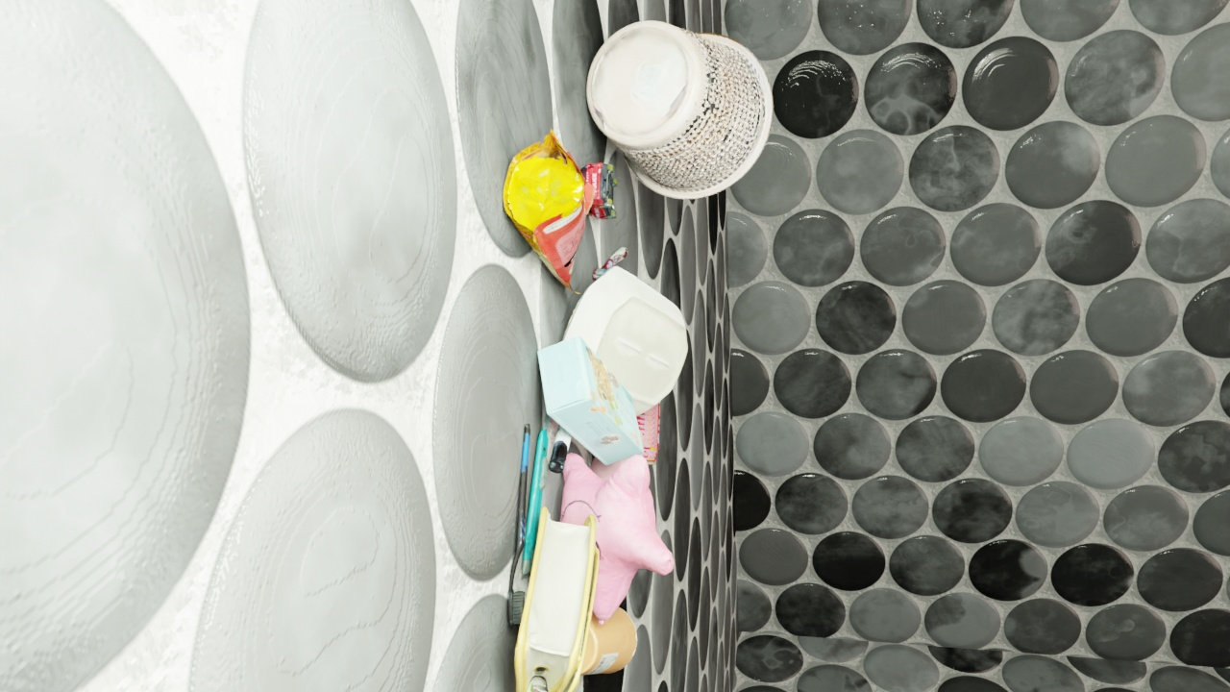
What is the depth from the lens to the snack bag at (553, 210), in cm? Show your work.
Opposite edges: (549, 132), (570, 289)
Physical size across the line of sight ≈ 15.9 cm
Size in pixels = √((570 - 549)² + (289 - 132)²) = 158 px
Focal length ≈ 880 px
Distance from the camera = focal length × physical size / size in pixels = 880 × 15.9 / 158 = 88.6 cm
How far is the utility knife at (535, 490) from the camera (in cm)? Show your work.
Opposite edges: (545, 422), (527, 577)
Physical size across the line of sight ≈ 15.7 cm
Size in pixels = √((545 - 527)² + (577 - 422)²) = 156 px
Distance from the camera = focal length × physical size / size in pixels = 880 × 15.7 / 156 = 88.6 cm
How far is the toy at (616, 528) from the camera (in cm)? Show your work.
Opposite edges: (570, 453), (613, 615)
Physical size across the line of sight ≈ 17.4 cm
Size in pixels = √((613 - 570)² + (615 - 453)²) = 168 px
Distance from the camera = focal length × physical size / size in pixels = 880 × 17.4 / 168 = 91.1 cm
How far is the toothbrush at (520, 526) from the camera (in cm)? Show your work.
Opposite edges: (525, 425), (514, 627)
Physical size across the line of sight ≈ 19.1 cm
Size in pixels = √((525 - 514)² + (627 - 425)²) = 202 px
Distance from the camera = focal length × physical size / size in pixels = 880 × 19.1 / 202 = 83.2 cm
